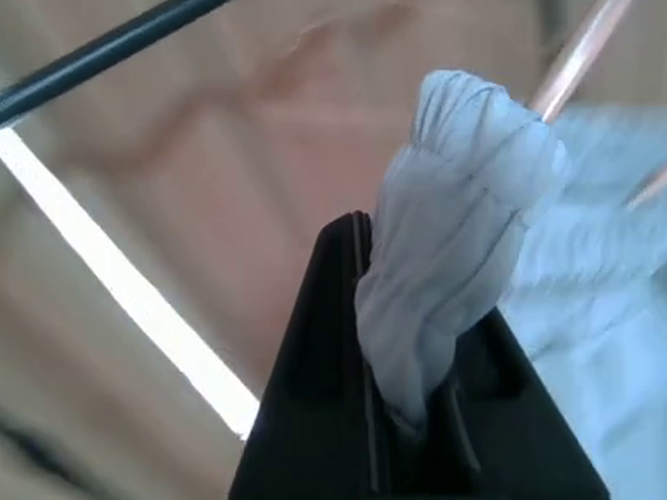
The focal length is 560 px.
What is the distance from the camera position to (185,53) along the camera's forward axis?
618 mm

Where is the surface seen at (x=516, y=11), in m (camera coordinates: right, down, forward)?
(0.281, -0.370, 0.854)

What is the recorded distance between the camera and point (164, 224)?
0.695 m

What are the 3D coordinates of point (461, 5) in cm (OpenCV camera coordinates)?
(18.3, -35.1, 79.7)

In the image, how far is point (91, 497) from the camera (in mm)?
604

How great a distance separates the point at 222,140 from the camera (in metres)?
0.695

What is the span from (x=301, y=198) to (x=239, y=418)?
0.382 meters

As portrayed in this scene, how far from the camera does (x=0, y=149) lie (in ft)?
1.769

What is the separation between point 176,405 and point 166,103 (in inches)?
18.56

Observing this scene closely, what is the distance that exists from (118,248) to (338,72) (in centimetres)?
36.0

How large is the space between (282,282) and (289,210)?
12.3 cm

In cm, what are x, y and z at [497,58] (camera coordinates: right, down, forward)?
(25.9, -30.4, 88.0)

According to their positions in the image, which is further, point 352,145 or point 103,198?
point 352,145

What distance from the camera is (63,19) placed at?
56.0cm

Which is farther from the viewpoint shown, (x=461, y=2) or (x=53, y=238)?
(x=461, y=2)

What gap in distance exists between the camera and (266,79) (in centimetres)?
69.1

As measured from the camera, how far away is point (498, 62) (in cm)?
89.0

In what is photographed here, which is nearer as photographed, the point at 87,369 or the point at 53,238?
the point at 53,238

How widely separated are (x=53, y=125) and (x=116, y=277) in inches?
7.86

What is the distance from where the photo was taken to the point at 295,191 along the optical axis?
0.795 m

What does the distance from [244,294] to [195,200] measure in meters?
0.177
